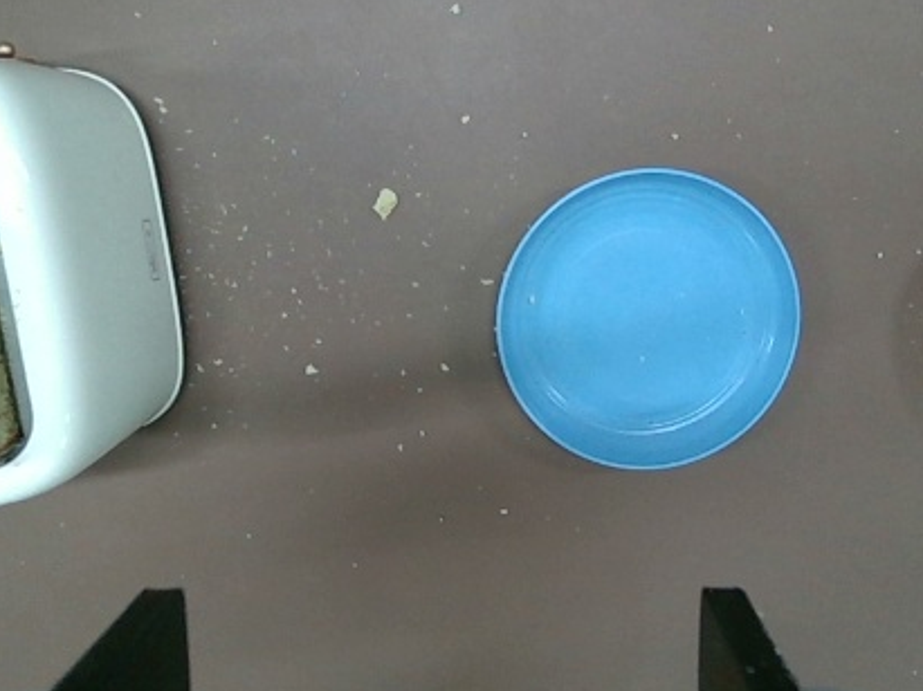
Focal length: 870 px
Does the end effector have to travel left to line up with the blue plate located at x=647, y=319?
No.
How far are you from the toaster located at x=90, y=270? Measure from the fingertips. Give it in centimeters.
34.6
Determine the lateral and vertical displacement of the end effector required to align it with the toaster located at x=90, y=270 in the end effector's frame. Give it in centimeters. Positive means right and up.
[-19.9, 4.2]
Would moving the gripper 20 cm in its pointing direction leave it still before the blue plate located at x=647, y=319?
Yes.
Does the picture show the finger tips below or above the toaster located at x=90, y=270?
Below.
